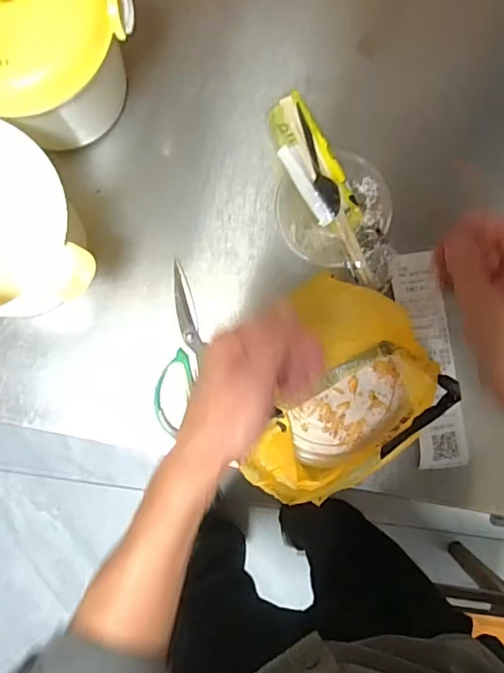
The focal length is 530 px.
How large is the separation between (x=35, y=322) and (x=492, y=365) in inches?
17.76

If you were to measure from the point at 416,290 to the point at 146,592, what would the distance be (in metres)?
0.408

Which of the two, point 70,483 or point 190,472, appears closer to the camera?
point 190,472

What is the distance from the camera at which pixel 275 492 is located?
0.487 meters

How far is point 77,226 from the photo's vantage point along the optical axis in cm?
56.8

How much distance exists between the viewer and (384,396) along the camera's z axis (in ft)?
1.664

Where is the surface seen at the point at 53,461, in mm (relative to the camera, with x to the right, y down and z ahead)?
(-477, 306, 1290)

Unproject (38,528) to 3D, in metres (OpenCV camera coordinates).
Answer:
(-0.530, 0.481, 1.323)

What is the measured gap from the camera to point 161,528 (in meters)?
0.316

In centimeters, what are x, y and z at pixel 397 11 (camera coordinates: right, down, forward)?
(18.8, -41.3, 69.2)

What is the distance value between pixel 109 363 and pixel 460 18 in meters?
0.609

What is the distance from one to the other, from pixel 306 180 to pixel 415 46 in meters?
0.334

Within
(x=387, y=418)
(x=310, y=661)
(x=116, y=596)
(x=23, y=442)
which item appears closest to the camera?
(x=116, y=596)

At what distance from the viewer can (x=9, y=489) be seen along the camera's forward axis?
1.292 meters

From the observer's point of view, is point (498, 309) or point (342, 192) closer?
point (498, 309)

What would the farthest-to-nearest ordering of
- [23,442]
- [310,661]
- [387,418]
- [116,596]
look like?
[23,442], [387,418], [310,661], [116,596]

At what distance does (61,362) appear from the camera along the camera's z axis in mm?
577

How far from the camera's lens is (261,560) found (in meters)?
1.263

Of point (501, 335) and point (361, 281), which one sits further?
point (361, 281)

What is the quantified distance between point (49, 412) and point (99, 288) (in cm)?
14.4

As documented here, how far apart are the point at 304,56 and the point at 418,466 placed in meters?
0.468

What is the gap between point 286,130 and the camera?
1.768ft

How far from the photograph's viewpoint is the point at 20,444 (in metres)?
1.277
